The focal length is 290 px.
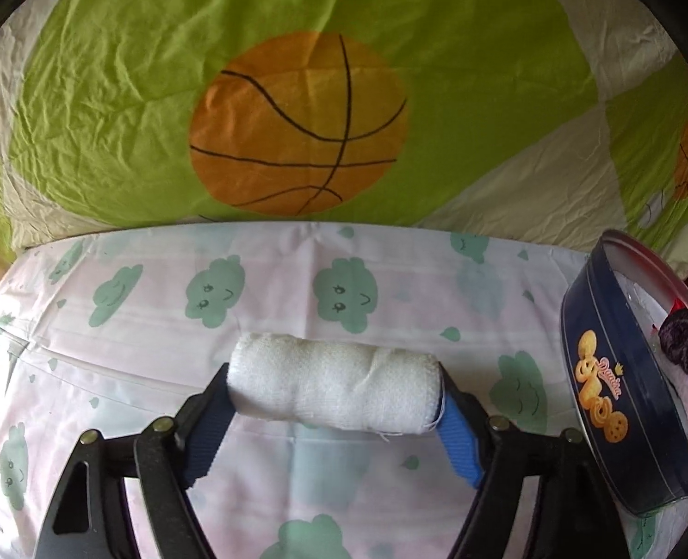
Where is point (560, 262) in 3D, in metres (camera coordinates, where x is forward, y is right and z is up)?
(0.237, 0.231, 0.021)

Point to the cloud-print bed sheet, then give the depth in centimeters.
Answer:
(386,485), 10.4 centimeters

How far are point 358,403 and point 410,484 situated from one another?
6.2 centimetres

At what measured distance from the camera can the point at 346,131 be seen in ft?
0.551

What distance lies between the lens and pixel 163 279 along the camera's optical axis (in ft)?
0.624

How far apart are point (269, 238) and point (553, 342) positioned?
0.792 ft

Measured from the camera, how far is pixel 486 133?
172 millimetres

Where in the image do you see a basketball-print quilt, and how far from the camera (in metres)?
[293, 129], 0.162 metres

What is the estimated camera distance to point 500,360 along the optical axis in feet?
0.513

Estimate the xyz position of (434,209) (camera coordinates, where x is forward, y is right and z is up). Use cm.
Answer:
(24.0, 8.1, 6.3)

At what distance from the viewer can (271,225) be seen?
233 millimetres

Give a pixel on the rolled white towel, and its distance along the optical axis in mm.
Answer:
(335, 386), 91 mm

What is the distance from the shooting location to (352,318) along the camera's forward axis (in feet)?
0.580

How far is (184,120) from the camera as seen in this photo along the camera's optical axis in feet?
0.466

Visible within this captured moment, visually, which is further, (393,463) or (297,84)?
(297,84)

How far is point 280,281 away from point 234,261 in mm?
45

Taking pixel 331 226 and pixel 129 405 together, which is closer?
pixel 129 405

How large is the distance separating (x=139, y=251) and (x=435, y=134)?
26.7cm

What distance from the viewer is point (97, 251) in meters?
0.210

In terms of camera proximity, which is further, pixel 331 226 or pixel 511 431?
pixel 331 226
